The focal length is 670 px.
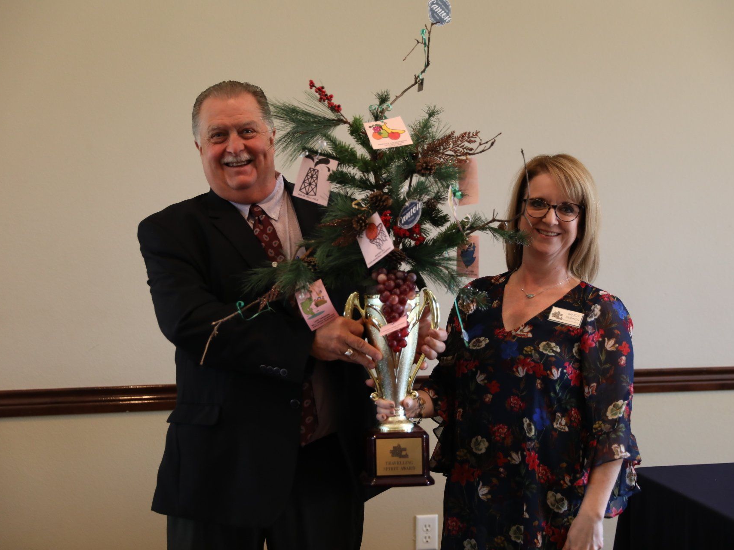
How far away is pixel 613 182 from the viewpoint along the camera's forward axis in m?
2.81

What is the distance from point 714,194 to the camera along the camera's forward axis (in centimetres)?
287

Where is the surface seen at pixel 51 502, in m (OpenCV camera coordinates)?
(-1.15, 0.83, 2.47)

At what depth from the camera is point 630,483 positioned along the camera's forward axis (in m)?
1.51

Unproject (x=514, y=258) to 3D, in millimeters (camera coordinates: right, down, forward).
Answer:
(386, -45, 1749)

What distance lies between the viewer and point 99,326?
2491 millimetres

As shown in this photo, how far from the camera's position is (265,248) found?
155 cm

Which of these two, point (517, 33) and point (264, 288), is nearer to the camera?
point (264, 288)

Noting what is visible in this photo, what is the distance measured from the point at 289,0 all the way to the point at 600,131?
1.38 metres

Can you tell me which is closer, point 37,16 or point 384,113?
point 384,113

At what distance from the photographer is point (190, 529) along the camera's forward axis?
1497mm

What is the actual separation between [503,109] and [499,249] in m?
0.57

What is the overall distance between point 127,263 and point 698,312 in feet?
7.77

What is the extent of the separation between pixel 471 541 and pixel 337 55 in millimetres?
1866

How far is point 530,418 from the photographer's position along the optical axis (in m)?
1.49

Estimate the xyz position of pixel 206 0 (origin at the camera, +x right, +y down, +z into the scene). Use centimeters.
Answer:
(-61, -104, 254)

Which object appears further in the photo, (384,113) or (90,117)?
(90,117)

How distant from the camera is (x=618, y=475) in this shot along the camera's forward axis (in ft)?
4.90

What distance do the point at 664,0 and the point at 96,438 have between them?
2.91 meters

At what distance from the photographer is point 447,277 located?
1391mm

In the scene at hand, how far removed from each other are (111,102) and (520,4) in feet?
5.49
